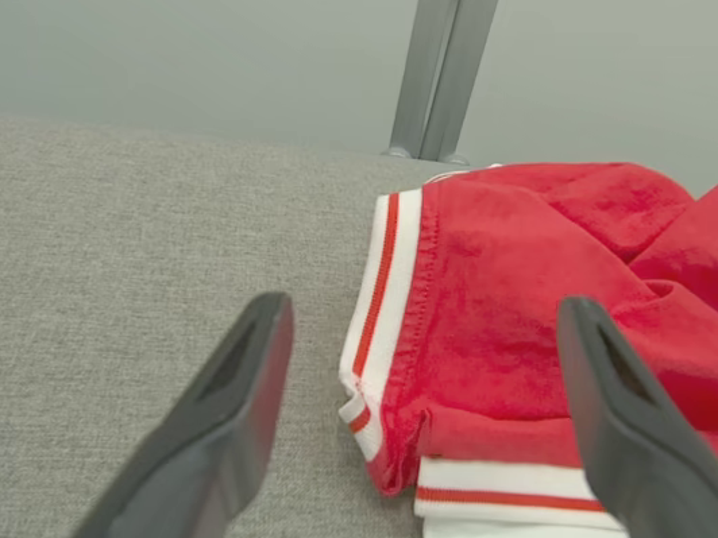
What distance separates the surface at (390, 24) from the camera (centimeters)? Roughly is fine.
64 centimeters.

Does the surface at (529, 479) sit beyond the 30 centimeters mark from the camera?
No.

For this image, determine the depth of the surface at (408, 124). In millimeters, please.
700 millimeters.

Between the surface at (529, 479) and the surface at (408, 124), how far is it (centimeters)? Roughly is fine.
56 centimeters.

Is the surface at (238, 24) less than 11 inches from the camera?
No.

